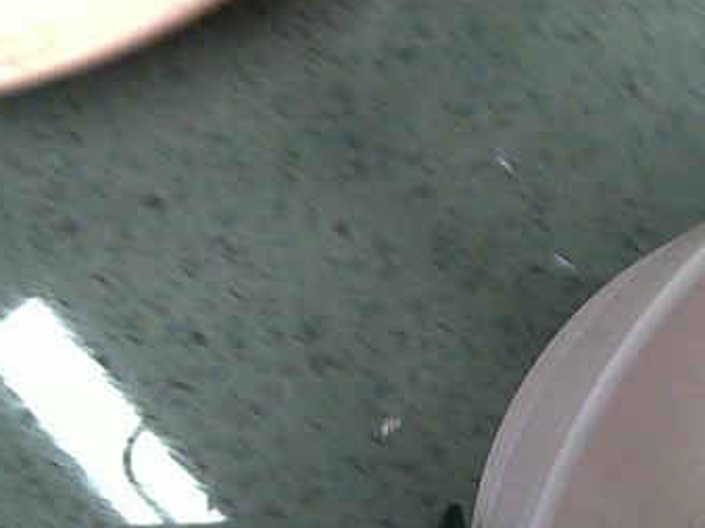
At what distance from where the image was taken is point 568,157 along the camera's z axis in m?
0.17

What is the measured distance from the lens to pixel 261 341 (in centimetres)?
16.1

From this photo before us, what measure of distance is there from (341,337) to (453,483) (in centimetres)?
3.6

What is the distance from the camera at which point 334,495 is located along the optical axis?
0.16m

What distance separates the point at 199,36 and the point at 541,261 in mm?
81

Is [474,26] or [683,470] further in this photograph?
[474,26]

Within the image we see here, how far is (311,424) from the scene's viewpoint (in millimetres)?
159

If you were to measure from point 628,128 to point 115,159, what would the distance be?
0.10 m

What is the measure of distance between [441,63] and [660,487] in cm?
9.0

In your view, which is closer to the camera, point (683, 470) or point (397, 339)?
point (683, 470)

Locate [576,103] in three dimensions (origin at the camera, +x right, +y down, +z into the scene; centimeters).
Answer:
(4.5, -3.2, 16.7)

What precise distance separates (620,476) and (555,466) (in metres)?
0.07

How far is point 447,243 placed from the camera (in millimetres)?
164

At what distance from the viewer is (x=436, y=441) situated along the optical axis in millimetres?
159

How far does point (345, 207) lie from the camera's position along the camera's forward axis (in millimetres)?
164

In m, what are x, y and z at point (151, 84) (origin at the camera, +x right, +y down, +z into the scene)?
(-0.039, -0.035, 0.168)

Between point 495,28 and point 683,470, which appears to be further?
point 495,28

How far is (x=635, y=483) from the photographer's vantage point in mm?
130

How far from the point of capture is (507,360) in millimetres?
161

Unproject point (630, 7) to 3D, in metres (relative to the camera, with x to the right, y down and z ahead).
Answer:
(0.056, -0.051, 0.170)

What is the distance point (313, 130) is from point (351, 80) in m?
0.01
